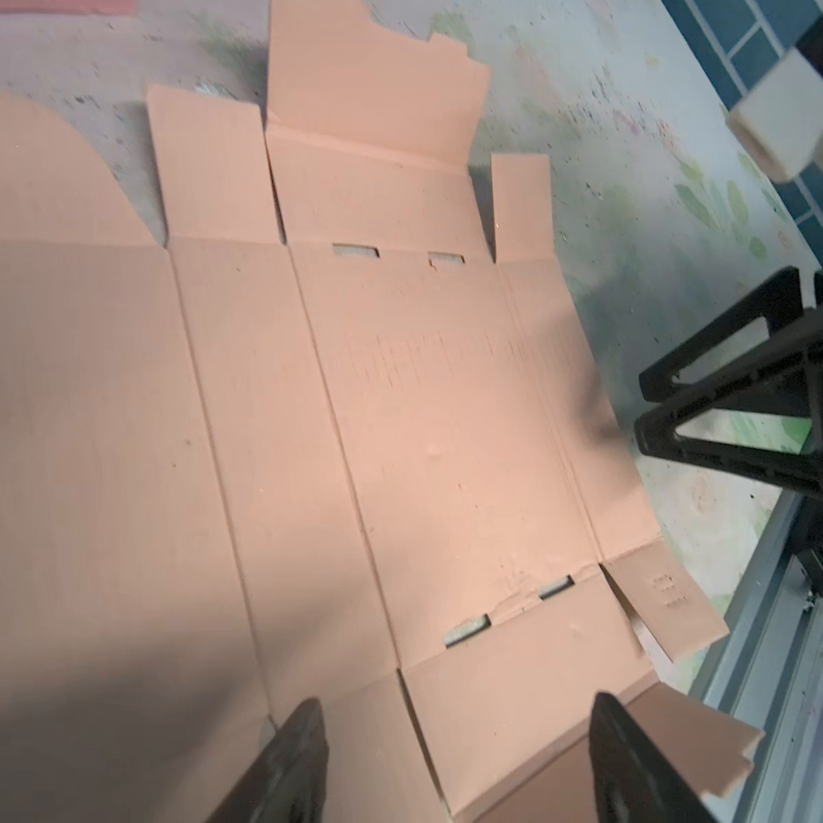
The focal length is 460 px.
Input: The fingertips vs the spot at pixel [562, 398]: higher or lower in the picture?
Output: lower
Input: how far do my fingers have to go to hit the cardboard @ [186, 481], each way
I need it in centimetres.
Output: 7.7 centimetres left, then 1.9 centimetres up, then 5.7 centimetres forward
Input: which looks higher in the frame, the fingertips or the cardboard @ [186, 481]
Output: the cardboard @ [186, 481]
